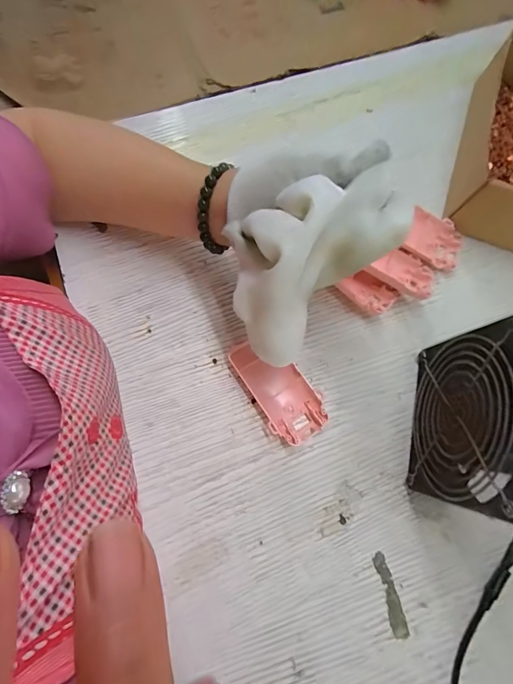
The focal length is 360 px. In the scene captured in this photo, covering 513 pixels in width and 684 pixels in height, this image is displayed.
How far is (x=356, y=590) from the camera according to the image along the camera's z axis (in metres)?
0.293

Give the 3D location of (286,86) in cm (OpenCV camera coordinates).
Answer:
(3.3, -29.8, 40.4)

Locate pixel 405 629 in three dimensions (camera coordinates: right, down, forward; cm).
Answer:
(11.0, 21.3, 29.1)

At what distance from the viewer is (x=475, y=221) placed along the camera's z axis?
347mm

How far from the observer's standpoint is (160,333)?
0.325m

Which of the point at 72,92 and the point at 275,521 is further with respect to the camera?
the point at 72,92

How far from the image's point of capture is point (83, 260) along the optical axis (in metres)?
0.332

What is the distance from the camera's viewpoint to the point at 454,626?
293 millimetres

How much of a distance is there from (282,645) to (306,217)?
30.1cm

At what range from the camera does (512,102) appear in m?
0.393

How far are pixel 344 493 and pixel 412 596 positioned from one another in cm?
8.5

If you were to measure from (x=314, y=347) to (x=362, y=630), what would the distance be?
0.217 m

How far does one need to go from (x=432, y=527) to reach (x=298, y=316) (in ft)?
0.685

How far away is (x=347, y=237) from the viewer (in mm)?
219

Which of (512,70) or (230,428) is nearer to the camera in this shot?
(230,428)

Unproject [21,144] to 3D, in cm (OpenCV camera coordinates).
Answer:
(-17.8, -14.9, 25.3)

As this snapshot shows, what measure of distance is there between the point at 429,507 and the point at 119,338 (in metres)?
0.298

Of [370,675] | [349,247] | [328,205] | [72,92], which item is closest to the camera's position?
[328,205]

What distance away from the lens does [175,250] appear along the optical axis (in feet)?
1.123

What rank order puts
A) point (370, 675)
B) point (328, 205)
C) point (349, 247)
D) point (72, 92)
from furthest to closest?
point (72, 92) → point (370, 675) → point (349, 247) → point (328, 205)

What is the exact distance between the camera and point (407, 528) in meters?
0.307

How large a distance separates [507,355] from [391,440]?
125mm
